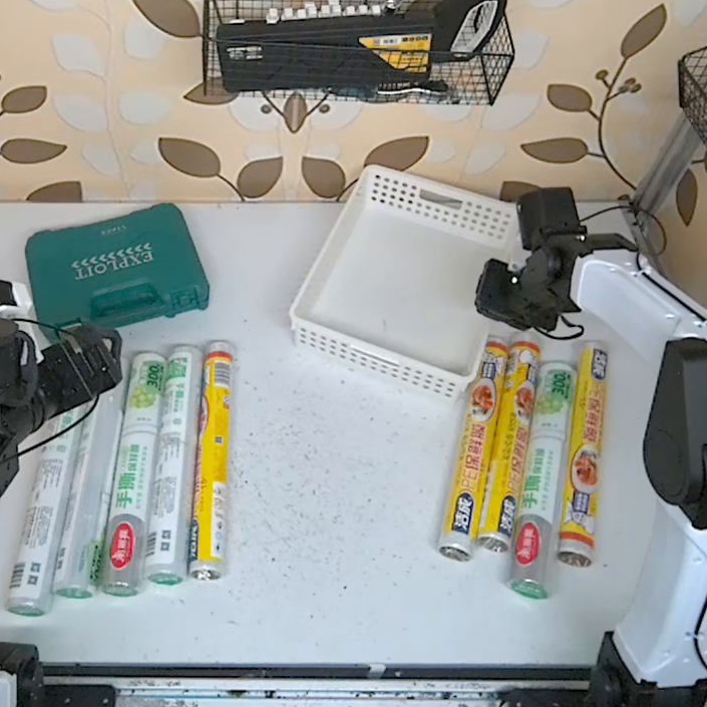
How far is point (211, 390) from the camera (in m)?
0.969
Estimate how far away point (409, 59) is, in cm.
84.6
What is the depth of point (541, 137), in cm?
113.8
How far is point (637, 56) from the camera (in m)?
1.044
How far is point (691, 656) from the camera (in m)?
0.624
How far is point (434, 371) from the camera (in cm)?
94.8
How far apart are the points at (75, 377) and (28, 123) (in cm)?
56.7
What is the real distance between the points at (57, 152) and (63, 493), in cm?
55.9
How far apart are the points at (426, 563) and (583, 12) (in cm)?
73.7
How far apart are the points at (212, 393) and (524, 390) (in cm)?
41.0
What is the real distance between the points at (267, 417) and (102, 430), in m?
0.216
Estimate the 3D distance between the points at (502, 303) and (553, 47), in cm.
39.9
